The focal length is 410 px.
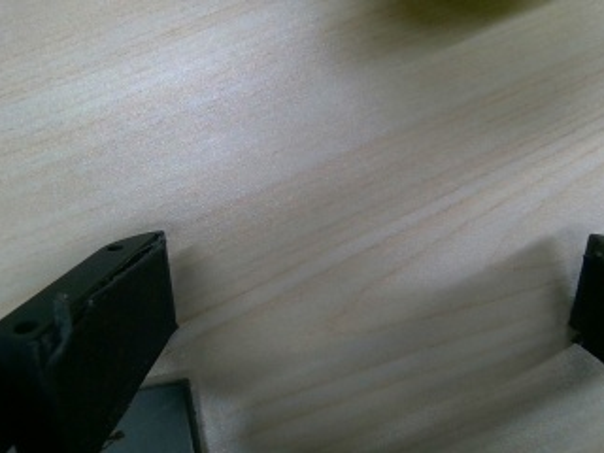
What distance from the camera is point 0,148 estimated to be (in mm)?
106

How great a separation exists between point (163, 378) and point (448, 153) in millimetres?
87

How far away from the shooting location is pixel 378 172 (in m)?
0.10

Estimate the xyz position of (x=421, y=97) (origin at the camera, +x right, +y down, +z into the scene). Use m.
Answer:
(0.029, -0.032, 0.098)

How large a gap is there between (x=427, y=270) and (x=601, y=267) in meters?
0.04

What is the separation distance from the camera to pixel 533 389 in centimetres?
9.2

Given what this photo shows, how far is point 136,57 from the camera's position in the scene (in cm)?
10.5

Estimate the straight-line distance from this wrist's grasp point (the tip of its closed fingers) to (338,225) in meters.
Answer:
0.02

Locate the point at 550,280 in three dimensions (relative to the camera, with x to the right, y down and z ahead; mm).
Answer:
(59, 13, 93)

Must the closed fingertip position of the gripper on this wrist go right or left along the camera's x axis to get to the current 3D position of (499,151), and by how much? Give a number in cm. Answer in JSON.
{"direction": "right", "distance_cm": 2.9}

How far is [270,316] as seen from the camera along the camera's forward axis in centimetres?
9.8

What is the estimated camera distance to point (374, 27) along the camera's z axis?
0.10m

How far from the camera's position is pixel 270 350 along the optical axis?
0.320 feet

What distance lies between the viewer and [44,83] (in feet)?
0.35

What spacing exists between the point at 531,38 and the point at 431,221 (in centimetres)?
5.3

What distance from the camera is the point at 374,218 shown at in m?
0.10

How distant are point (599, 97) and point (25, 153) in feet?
0.47

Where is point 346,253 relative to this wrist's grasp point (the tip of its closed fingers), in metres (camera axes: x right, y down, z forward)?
(-0.008, -0.001, -0.015)

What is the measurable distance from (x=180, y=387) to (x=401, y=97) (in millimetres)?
87

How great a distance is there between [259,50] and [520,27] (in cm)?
6.5

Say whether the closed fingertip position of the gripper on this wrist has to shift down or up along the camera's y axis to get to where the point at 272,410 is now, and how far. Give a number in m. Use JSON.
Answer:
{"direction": "down", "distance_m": 0.036}

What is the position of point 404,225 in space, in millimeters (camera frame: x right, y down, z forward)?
(25, 0, 97)
